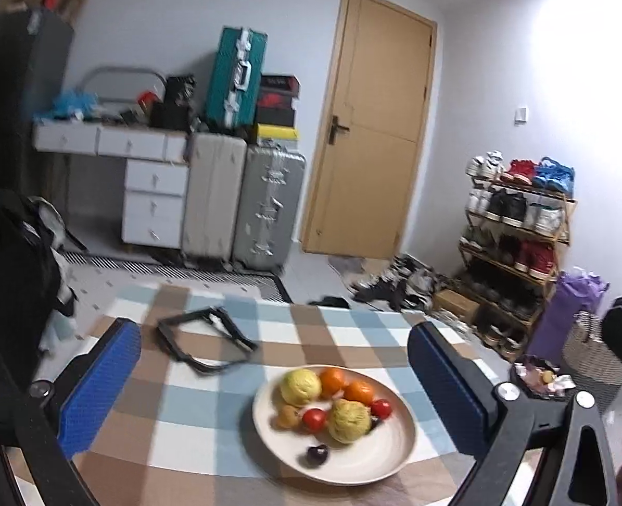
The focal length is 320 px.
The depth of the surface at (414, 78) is 2.8 m.
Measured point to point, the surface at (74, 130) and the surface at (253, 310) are 1.9 m apart.
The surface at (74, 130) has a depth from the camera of 1.5 m.
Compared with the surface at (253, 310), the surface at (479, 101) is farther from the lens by 1.7 m.
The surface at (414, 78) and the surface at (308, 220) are 1.8 m apart.
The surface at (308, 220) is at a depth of 2.9 m.
